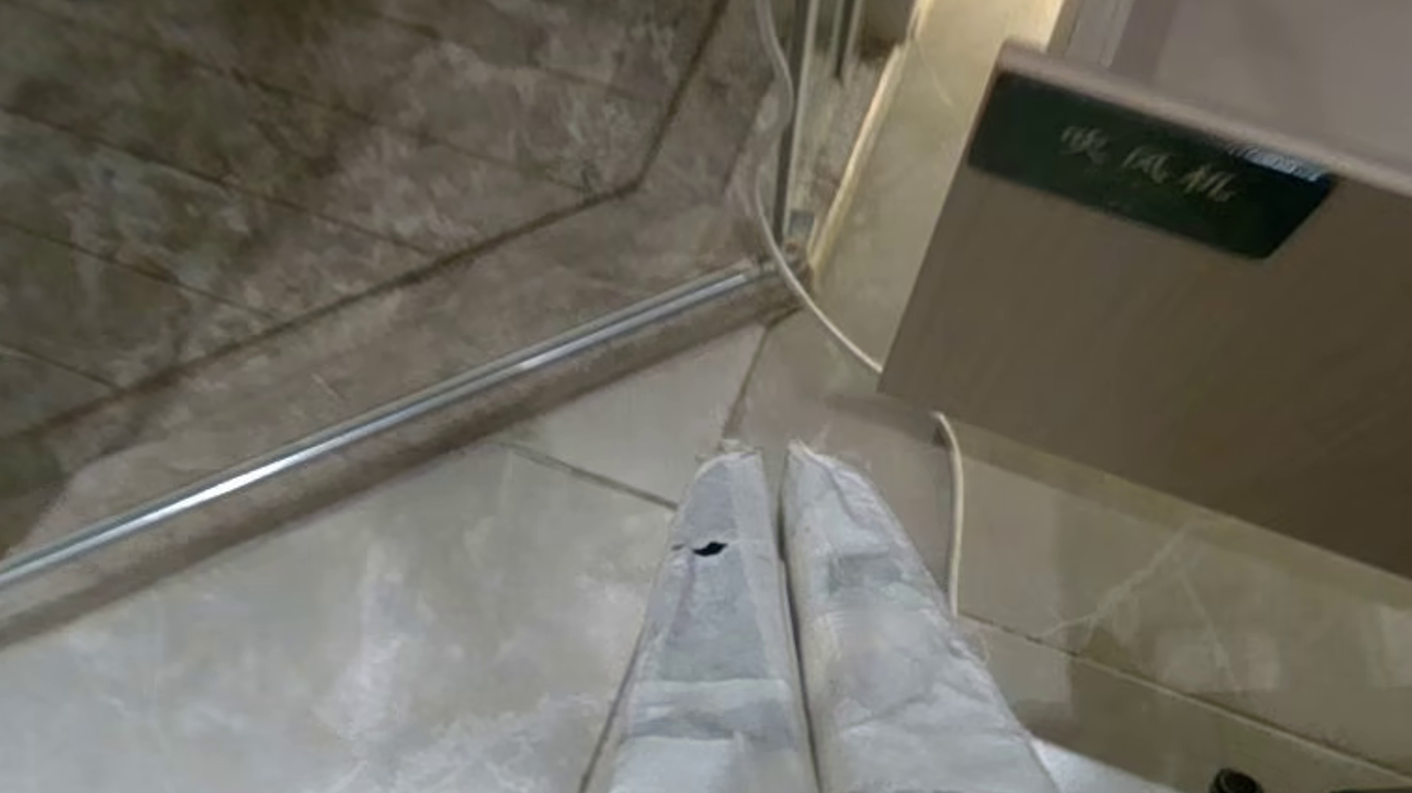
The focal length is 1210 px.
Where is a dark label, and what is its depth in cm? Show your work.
Position in the image: (1150, 168)
Edges: (980, 115), (1305, 223)
Span in the image = √((1305 - 980)² + (223 - 115)²) = 342 px
True span ≈ 9.8 cm
Distance from the camera = focal length × true span / span in the image = 1210 × 9.8 / 342 = 34.7 cm
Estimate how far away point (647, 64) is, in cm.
81.8
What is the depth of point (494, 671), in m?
0.730
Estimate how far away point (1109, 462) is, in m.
0.551
